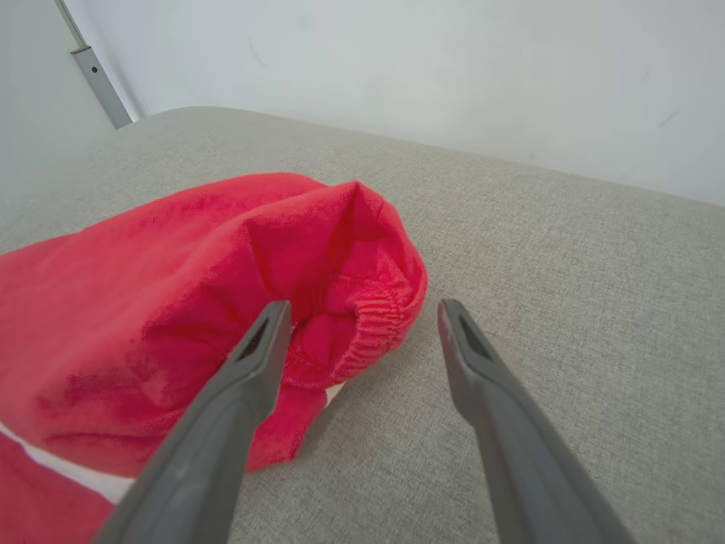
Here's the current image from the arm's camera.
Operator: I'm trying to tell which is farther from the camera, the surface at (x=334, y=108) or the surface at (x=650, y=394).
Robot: the surface at (x=334, y=108)
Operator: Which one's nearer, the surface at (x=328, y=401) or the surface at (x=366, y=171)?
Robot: the surface at (x=328, y=401)
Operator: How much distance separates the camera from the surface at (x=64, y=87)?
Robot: ~762 mm
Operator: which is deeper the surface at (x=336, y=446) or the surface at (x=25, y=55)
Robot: the surface at (x=25, y=55)
